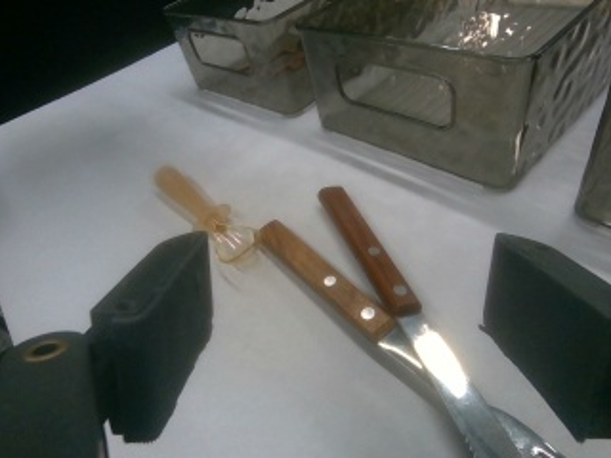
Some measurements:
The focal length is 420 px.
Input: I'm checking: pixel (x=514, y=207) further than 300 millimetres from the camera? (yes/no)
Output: no
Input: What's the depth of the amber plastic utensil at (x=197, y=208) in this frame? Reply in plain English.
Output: From the lens, the amber plastic utensil at (x=197, y=208) is about 26.7 centimetres away.
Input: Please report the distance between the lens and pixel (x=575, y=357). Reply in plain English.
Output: Relative to the camera, pixel (x=575, y=357) sits at a depth of 7.3 centimetres.
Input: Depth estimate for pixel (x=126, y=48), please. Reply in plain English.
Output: Pixel (x=126, y=48) appears at a camera distance of 79.7 centimetres.
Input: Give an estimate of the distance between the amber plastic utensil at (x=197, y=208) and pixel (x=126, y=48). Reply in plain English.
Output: The amber plastic utensil at (x=197, y=208) and pixel (x=126, y=48) are 68.3 centimetres apart.
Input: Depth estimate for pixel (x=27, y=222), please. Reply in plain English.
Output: Seen from the camera, pixel (x=27, y=222) lies at a depth of 31.2 centimetres.
